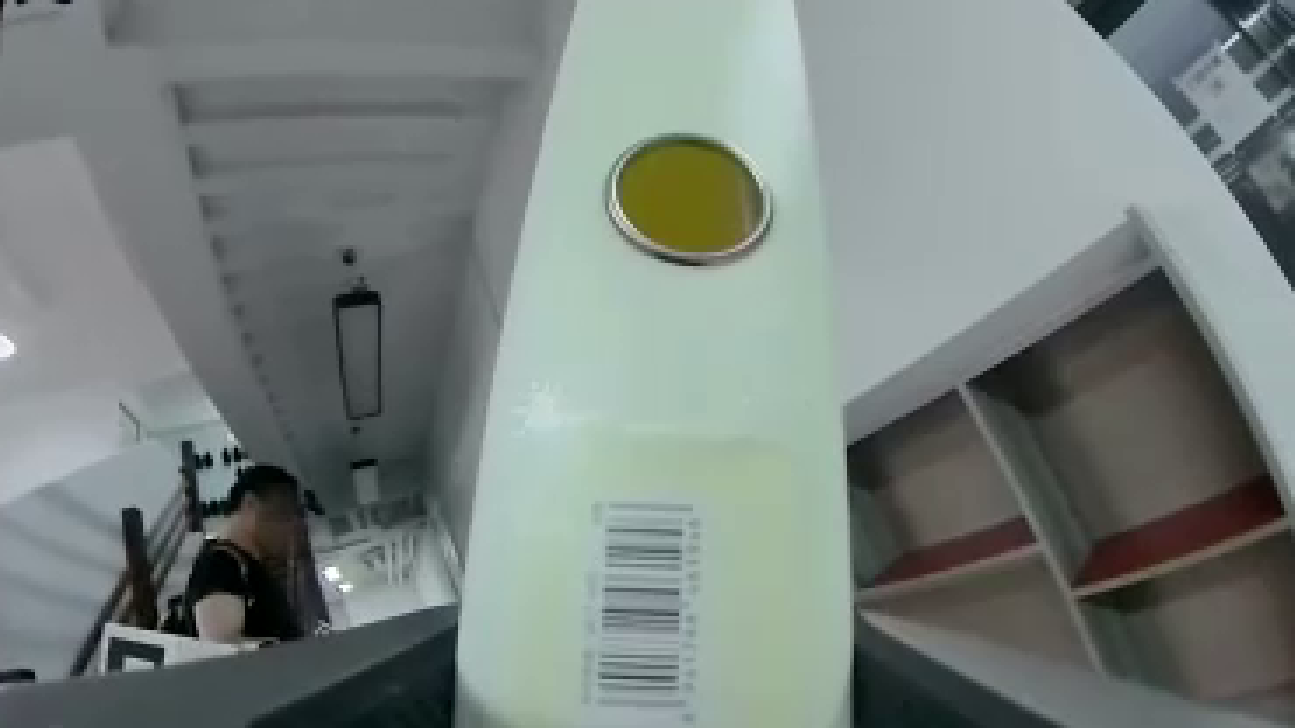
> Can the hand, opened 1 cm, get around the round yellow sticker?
No
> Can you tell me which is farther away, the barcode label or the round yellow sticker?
round yellow sticker
